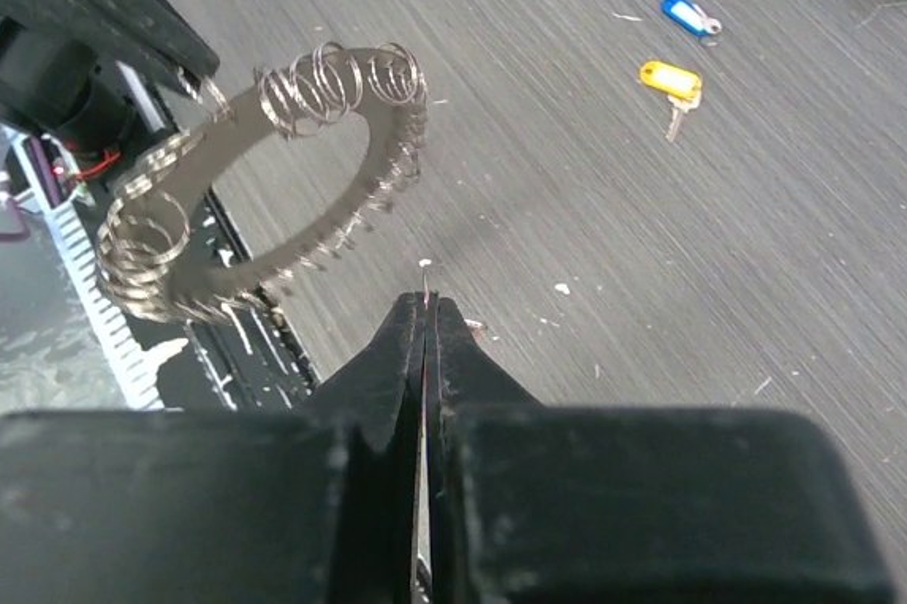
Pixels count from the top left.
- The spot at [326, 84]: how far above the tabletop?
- 0.303 meters
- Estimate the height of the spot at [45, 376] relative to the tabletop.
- 0.000 meters
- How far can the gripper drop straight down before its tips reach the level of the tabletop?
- 0.322 meters
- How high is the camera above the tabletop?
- 0.469 meters
